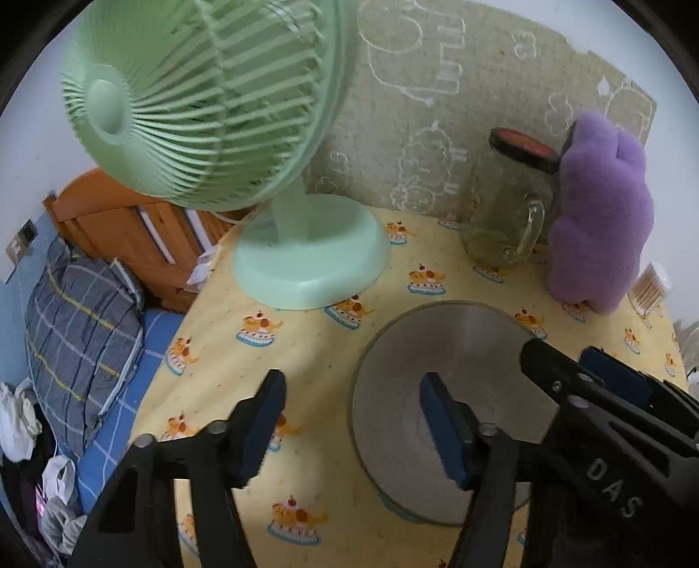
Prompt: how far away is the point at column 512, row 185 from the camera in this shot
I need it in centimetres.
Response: 18.2 centimetres

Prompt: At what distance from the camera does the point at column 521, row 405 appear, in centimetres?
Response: 13.2 centimetres

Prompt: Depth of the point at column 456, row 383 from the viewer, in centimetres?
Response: 15.5 centimetres

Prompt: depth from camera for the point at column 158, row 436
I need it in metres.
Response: 0.160 metres

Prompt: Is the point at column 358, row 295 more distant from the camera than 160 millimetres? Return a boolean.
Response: True

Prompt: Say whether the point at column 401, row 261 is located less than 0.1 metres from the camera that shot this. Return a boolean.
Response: False

